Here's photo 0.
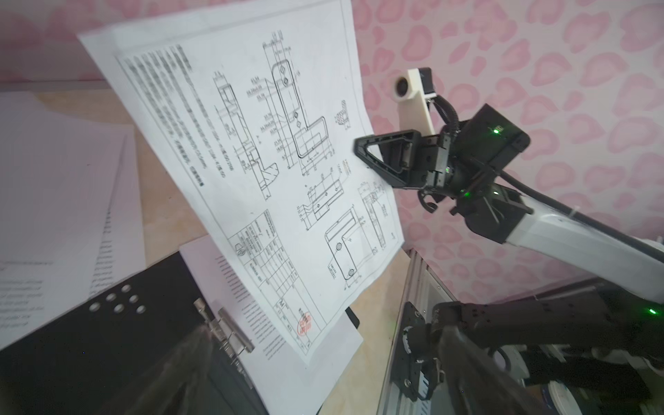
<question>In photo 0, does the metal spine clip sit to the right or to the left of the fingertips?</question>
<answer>Left.</answer>
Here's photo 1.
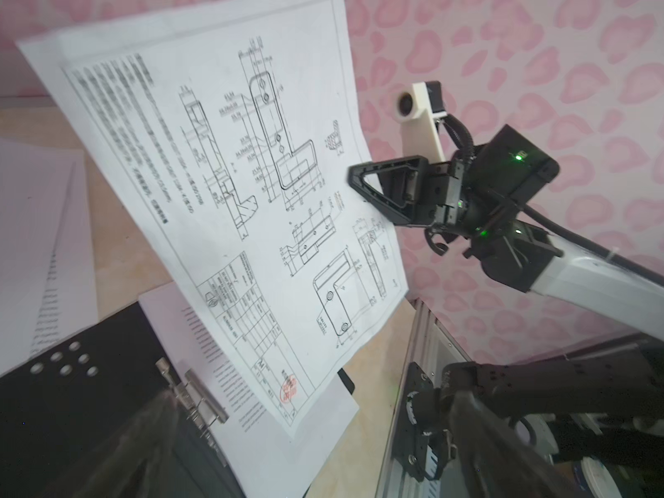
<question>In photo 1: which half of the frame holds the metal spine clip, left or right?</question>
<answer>Left.</answer>
